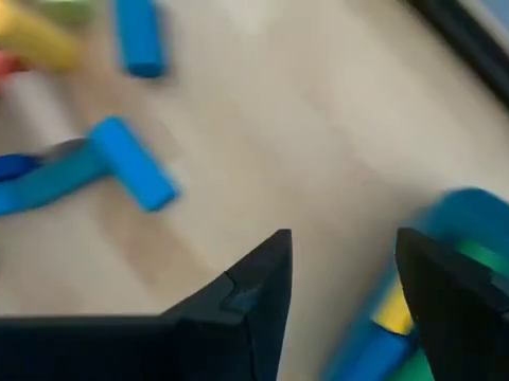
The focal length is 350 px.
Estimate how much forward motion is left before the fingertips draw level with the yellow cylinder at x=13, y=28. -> 14.4 cm more.
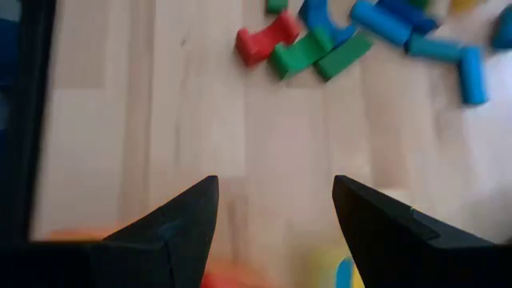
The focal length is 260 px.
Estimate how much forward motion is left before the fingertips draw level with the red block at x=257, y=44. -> 18.4 cm more.
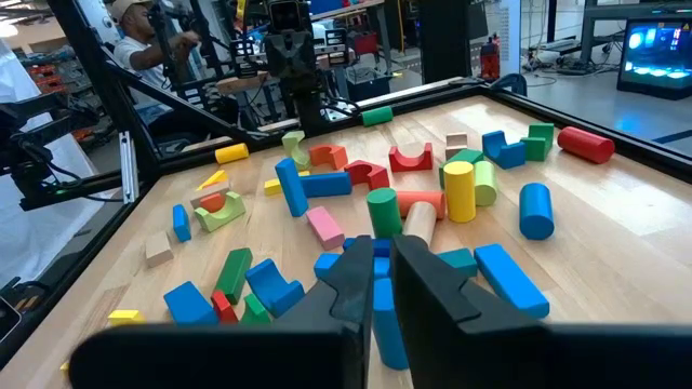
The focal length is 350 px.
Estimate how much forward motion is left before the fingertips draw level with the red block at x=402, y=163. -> 39.1 cm more.
